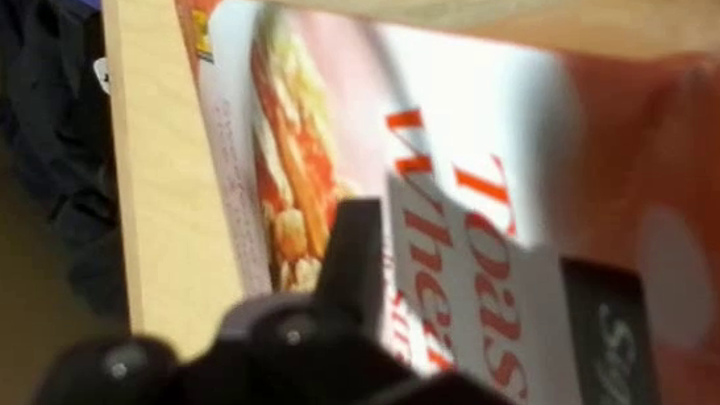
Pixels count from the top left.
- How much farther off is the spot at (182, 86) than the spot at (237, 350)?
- 308mm
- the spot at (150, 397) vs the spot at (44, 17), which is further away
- The spot at (44, 17)
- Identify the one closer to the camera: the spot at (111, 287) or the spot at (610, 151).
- The spot at (610, 151)
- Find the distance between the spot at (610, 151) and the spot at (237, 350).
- 51mm
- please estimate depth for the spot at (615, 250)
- 120mm
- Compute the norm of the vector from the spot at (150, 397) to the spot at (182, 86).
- 333mm
